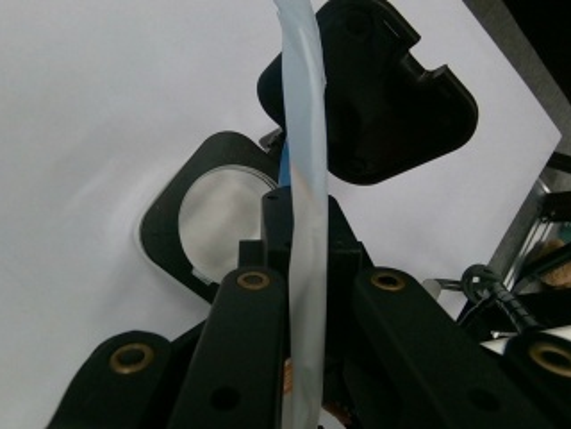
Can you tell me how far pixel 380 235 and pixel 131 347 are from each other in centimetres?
27.6

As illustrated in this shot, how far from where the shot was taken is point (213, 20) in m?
0.270

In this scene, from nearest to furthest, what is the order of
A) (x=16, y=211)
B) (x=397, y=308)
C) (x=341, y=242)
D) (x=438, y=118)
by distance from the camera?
1. (x=397, y=308)
2. (x=341, y=242)
3. (x=438, y=118)
4. (x=16, y=211)

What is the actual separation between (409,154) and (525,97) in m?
0.317

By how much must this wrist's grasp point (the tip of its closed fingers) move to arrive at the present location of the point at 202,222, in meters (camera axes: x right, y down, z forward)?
(-0.040, 0.002, 0.066)

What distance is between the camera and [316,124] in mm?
90

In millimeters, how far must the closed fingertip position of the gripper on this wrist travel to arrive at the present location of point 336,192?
194

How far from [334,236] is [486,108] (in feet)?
1.160

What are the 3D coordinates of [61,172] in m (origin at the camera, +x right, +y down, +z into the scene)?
(-0.134, -0.025, 0.221)

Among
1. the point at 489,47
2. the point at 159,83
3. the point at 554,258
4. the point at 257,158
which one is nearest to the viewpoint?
the point at 257,158

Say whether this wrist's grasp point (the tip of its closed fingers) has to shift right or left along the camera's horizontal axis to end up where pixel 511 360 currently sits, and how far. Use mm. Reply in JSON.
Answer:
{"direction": "right", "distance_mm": 33}

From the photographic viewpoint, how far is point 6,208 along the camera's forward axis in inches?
8.17

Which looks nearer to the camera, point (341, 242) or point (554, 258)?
point (341, 242)

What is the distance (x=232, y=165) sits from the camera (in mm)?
183

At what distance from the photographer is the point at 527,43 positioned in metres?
1.347

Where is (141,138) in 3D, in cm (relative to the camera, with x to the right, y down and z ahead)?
(-9.3, -4.9, 24.3)

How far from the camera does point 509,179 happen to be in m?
0.385

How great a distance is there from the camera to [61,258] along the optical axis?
0.218 m

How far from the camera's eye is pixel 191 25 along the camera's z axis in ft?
0.861

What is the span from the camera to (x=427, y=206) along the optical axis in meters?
0.340

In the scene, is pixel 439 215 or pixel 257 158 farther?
pixel 439 215

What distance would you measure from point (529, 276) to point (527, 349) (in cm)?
151.4

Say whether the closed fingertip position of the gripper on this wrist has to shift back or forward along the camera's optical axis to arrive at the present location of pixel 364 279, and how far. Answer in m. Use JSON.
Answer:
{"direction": "back", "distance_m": 0.034}

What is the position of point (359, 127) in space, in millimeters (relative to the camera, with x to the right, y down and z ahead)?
(31, -37, 167)

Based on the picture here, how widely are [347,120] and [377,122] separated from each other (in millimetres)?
13

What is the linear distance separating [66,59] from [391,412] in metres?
0.255
